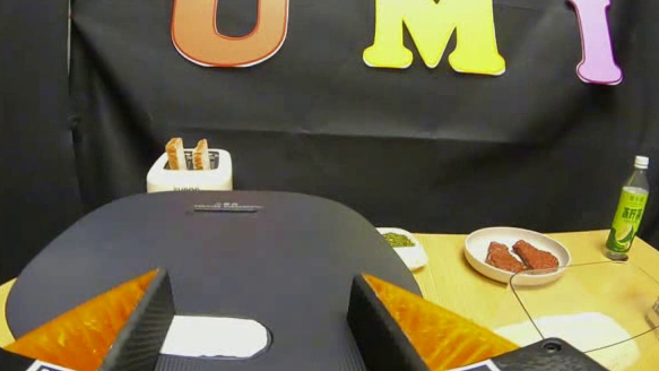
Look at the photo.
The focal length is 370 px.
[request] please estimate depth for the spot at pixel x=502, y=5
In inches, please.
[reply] It's about 27.1 inches away.
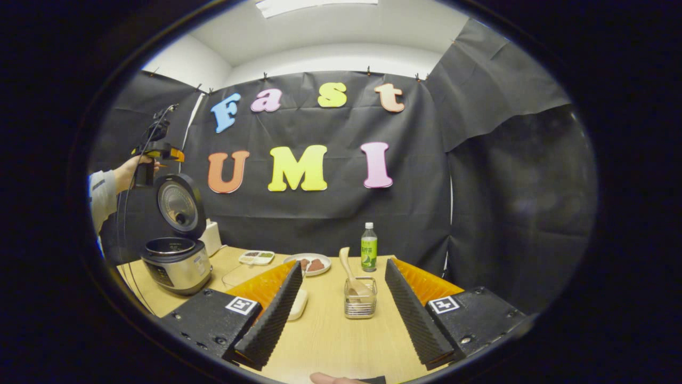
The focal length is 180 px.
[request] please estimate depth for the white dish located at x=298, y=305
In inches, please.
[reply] It's about 12.8 inches away.
